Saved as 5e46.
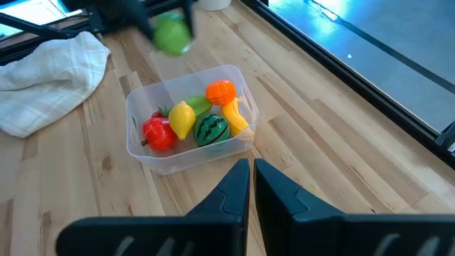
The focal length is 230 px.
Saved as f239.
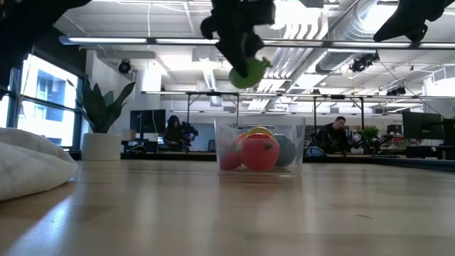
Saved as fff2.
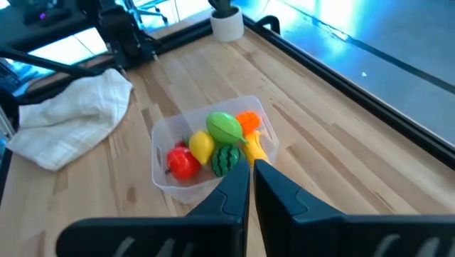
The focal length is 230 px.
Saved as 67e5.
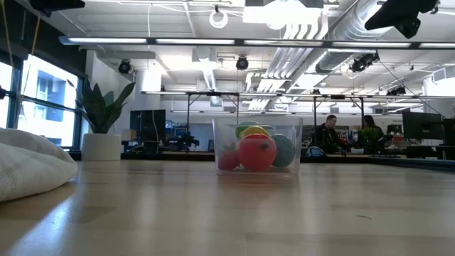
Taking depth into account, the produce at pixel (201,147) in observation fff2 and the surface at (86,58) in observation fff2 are 708 millimetres apart.
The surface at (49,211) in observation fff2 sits 432 millimetres from the camera.
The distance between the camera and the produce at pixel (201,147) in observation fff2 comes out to 387 millimetres.
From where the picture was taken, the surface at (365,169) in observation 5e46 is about 356 millimetres away.
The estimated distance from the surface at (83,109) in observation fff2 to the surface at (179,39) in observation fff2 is 385 millimetres.
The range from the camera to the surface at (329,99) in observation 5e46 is 448 millimetres.
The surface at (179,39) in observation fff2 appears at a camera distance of 784 millimetres.
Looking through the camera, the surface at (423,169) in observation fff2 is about 362 millimetres away.
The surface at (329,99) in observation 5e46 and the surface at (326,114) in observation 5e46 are 40 millimetres apart.
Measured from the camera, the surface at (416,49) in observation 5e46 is 2075 millimetres away.
